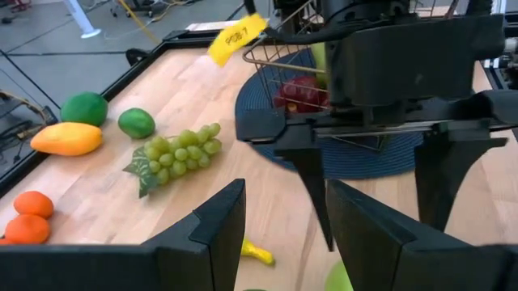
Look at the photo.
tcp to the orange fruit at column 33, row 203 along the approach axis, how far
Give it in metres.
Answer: 0.206
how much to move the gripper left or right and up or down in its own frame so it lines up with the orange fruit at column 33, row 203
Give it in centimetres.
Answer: left by 31.8, down by 13.5
